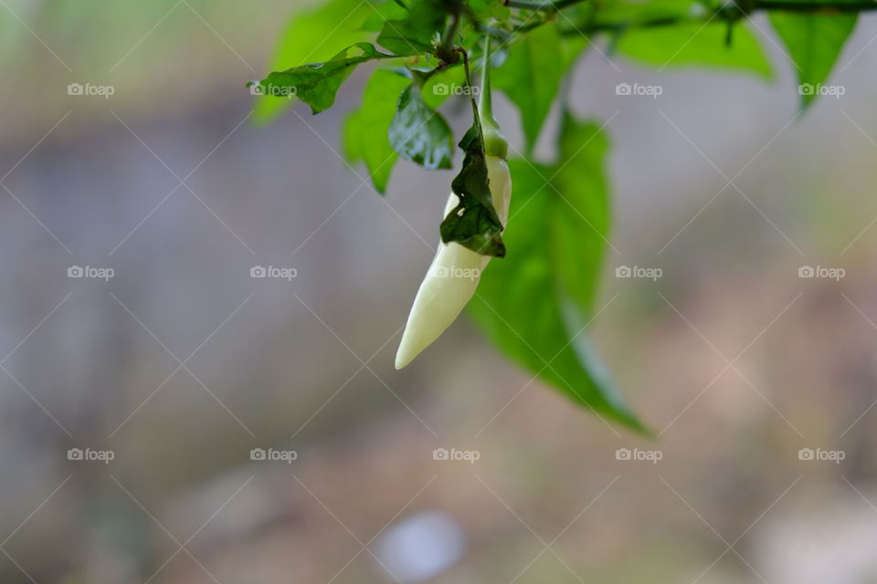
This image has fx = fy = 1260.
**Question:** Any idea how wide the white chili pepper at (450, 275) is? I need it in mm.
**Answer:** 8

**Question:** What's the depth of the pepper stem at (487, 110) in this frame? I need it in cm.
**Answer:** 21.6

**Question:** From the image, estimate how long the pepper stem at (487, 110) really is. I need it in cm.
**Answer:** 2.1

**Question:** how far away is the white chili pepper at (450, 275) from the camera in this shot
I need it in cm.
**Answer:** 20.4

